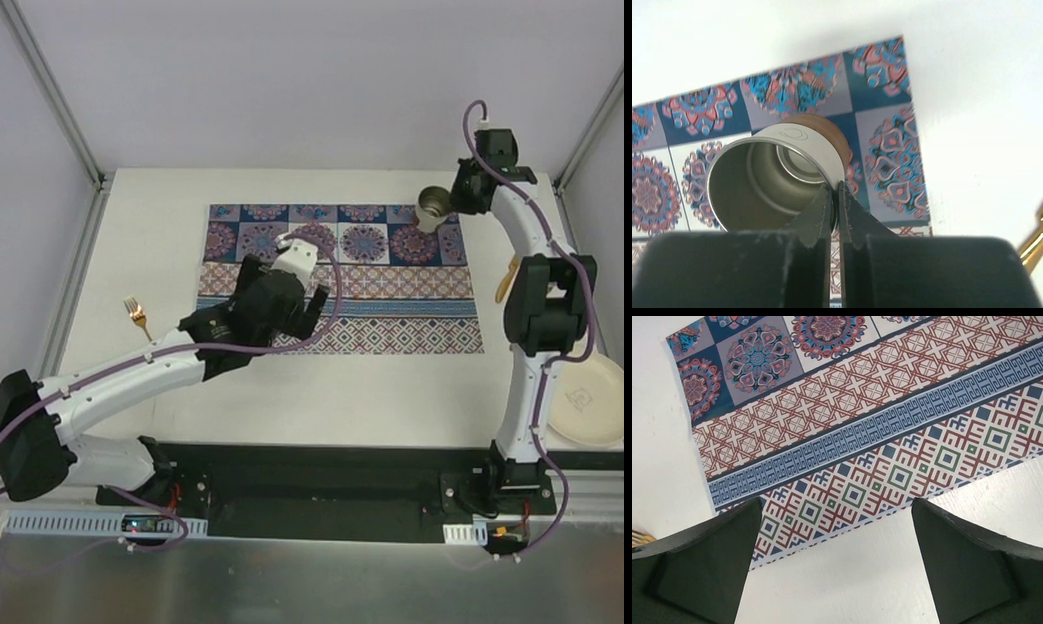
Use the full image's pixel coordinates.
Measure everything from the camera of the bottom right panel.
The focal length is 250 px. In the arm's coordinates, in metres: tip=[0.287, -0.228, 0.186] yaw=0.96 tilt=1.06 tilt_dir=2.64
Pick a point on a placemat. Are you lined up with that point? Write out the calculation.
Placemat: at (856, 444)
Going straight down, the gripper lands at: (865, 509)
Gap right in the image ≈ -0.009 m
Gap up in the image ≈ 0.084 m
Image right, in the arm's axes = (cos(yaw), sin(yaw)) = (cos(0.96), sin(0.96)) = (0.574, 0.819)
Image up, in the arm's axes = (-sin(yaw), cos(yaw)) = (-0.819, 0.574)
Move = gap right × image right + gap up × image up = -0.009 × (0.574, 0.819) + 0.084 × (-0.819, 0.574) = (-0.074, 0.041) m
Target = tip + move = (0.287, -0.228) + (-0.074, 0.041) = (0.213, -0.187) m
Distance to move = √((-0.074)² + 0.041²) = 0.085 m
Lined up (within 0.02 m)? 0.085 ≥ 0.02, so no
